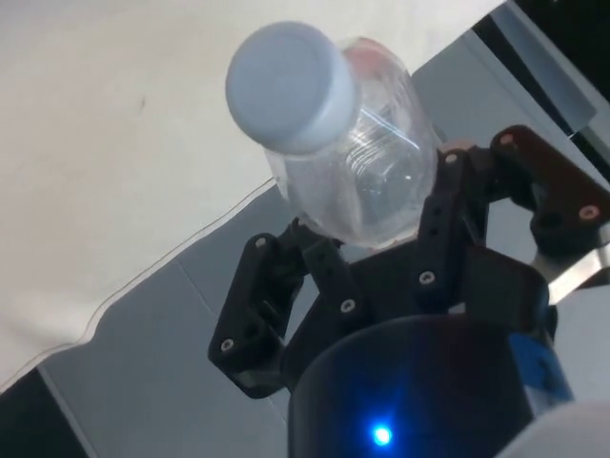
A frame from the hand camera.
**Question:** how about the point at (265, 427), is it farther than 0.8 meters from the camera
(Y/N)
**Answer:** Y

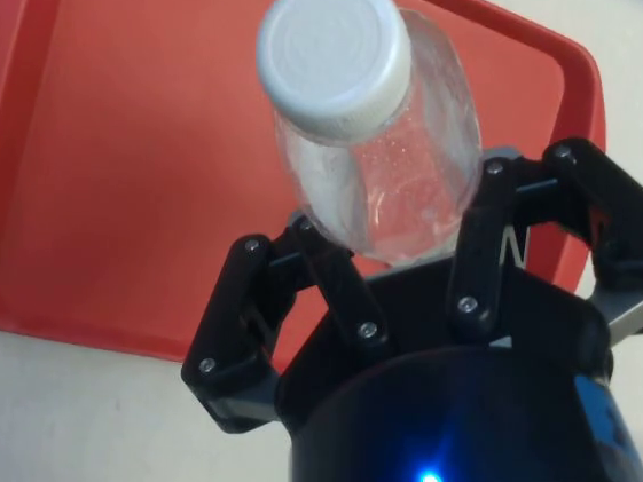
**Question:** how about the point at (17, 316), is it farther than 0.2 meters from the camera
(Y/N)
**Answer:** Y

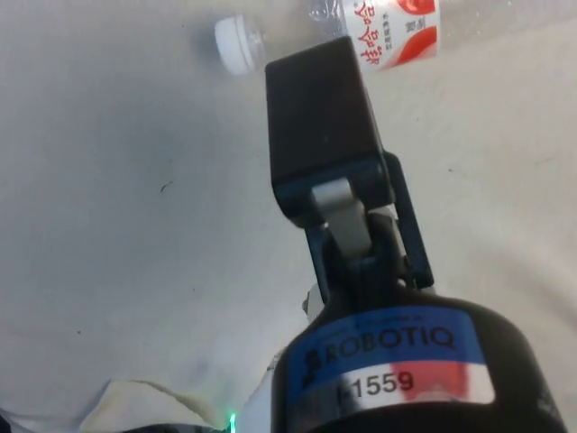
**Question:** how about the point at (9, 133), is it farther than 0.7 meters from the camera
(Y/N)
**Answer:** N

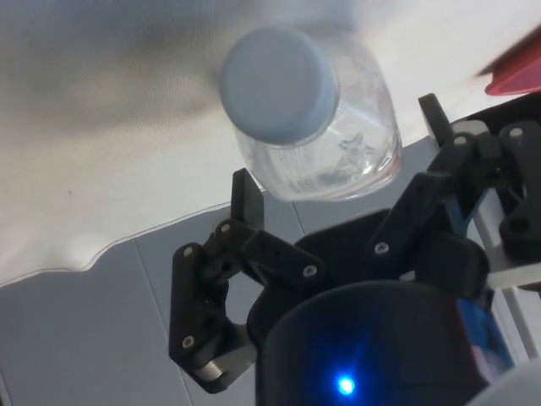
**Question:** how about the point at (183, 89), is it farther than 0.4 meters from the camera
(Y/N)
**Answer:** N

